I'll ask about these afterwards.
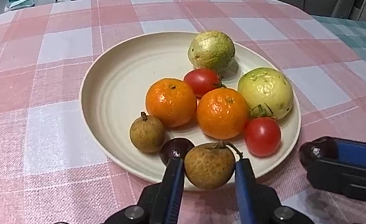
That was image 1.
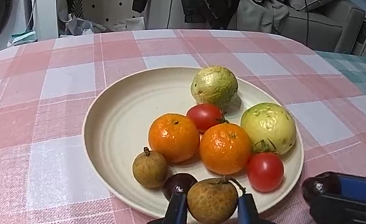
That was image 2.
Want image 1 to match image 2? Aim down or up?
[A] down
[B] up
B
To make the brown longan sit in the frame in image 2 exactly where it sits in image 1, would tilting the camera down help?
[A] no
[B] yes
B
